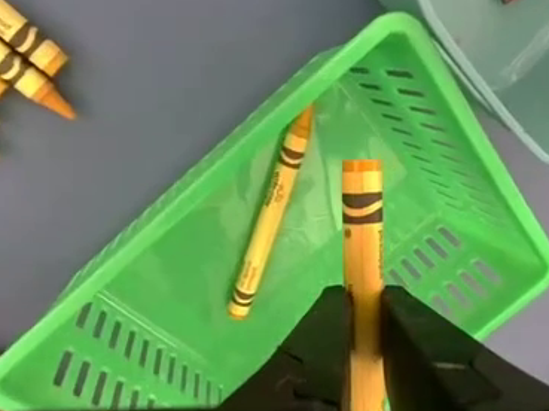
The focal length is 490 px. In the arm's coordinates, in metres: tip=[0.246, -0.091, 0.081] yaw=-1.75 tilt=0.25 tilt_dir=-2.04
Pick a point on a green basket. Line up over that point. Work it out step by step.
Green basket: at (140, 319)
Going straight down, the gripper lands at: (293, 190)
Gap right in the image: about -0.063 m
Gap up in the image: about -0.049 m
Image right, in the arm's axes = (cos(yaw), sin(yaw)) = (cos(-1.75), sin(-1.75)) = (-0.178, -0.984)
Image up, in the arm's axes = (-sin(yaw), cos(yaw)) = (0.984, -0.178)
Move = gap right * image right + gap up * image up = -0.063 * (-0.178, -0.984) + (-0.049) * (0.984, -0.178) = (-0.037, 0.071) m
New position = tip + move = (0.246, -0.091) + (-0.037, 0.071) = (0.209, -0.020) m
Length of the move = sqrt((-0.037)^2 + 0.071^2) = 0.080 m
Already lined up (within 0.02 m)? 0.080 >= 0.02, so no
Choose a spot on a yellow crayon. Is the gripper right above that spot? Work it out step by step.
Yellow crayon: at (360, 267)
Going straight down, the gripper lands at: (293, 190)
Gap right in the image: about -0.003 m
Gap up in the image: about 0.015 m (measured parallel to the ground, though from here the point appears below the landing spot)
Image right, in the arm's axes = (cos(yaw), sin(yaw)) = (cos(-1.75), sin(-1.75)) = (-0.178, -0.984)
Image up, in the arm's axes = (-sin(yaw), cos(yaw)) = (0.984, -0.178)
Move = gap right * image right + gap up * image up = -0.003 * (-0.178, -0.984) + 0.015 * (0.984, -0.178) = (0.015, 0.000) m
New position = tip + move = (0.246, -0.091) + (0.015, 0.000) = (0.261, -0.091) m
Length of the move = sqrt(0.015^2 + 0.000^2) = 0.015 m
Lined up (within 0.02 m)? 0.015 < 0.02, so yes
